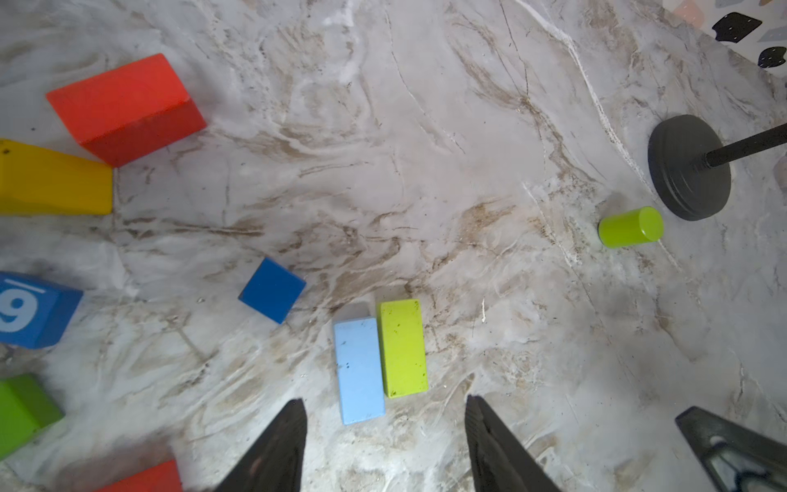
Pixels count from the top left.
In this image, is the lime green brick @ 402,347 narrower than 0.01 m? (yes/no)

No.

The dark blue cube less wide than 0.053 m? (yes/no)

Yes.

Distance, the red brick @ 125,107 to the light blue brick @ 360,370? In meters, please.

0.197

